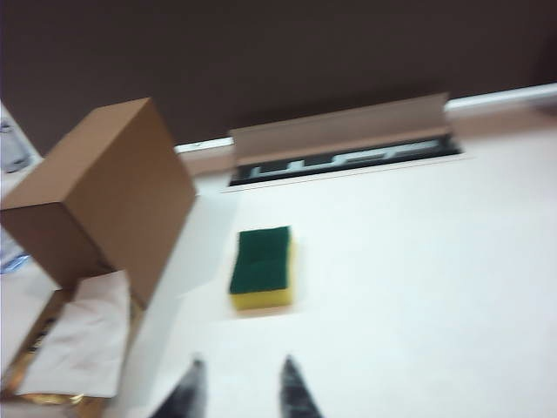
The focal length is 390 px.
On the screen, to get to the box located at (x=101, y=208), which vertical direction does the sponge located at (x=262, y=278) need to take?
Up

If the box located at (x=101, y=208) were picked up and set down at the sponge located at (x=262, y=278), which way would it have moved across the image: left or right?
Right

